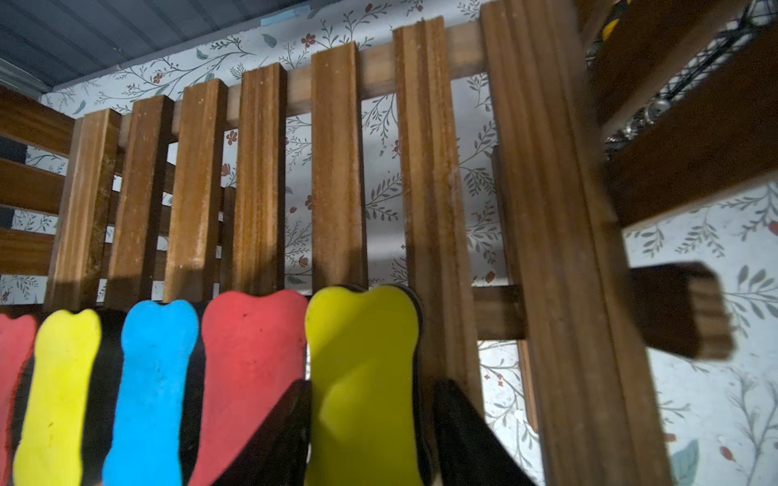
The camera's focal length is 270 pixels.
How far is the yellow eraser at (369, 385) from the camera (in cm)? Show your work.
Physical size ≈ 3.3 cm
Edge pixels: (312, 385), (413, 385)
Size in pixels = 413 − 312 = 101 px
Distance = focal length × physical size ÷ size in pixels = 270 × 3.3 ÷ 101 = 8.8 cm
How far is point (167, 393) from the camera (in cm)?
10.6
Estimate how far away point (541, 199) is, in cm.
10.2
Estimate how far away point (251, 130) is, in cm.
14.1
